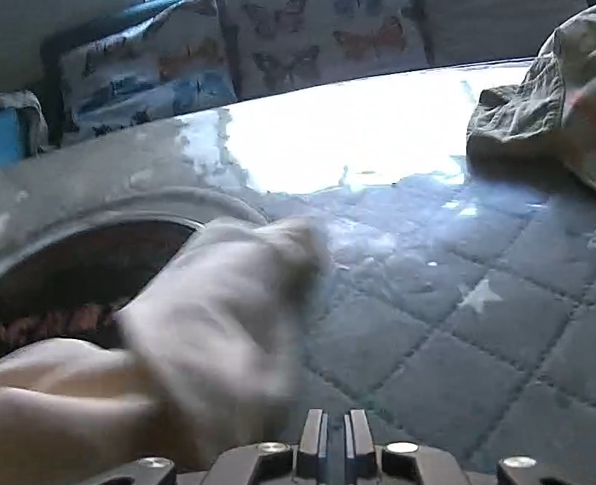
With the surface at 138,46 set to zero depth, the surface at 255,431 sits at -153.7 centimetres.
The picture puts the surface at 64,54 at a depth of 176.8 centimetres.
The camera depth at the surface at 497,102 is 44.4 centimetres.
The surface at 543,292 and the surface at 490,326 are 3.8 centimetres apart.
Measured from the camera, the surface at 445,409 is 21.0 centimetres away.
